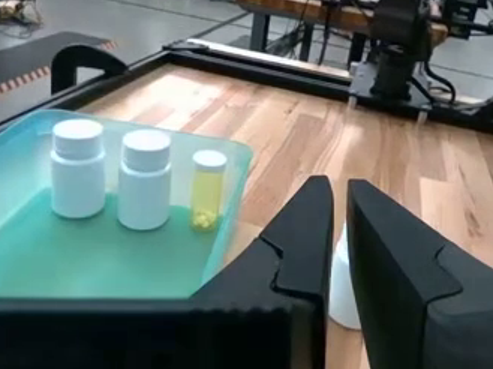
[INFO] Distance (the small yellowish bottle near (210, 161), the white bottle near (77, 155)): 10.0 cm.
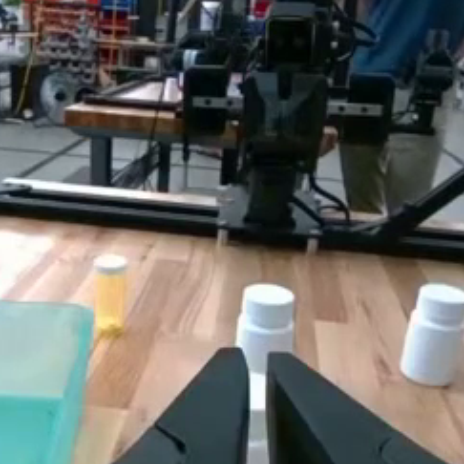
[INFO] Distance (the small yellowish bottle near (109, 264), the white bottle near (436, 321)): 26.6 cm.
